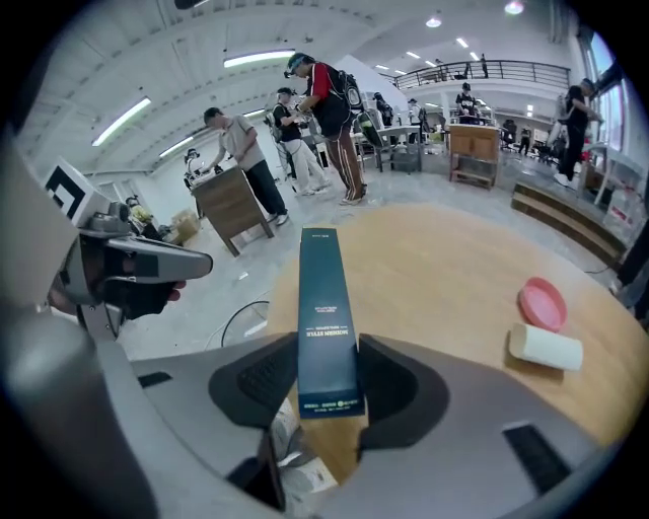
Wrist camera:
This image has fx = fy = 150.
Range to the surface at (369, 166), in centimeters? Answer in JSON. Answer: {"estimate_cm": 298.1}
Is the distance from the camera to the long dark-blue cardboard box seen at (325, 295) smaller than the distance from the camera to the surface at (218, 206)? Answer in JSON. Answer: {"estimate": true}
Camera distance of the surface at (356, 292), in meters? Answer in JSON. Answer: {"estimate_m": 0.219}
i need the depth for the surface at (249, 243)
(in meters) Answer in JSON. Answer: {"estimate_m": 1.534}
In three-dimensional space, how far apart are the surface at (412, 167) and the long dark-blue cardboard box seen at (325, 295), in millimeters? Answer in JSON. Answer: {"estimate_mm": 2980}
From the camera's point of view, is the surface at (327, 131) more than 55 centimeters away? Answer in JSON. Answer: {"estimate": true}
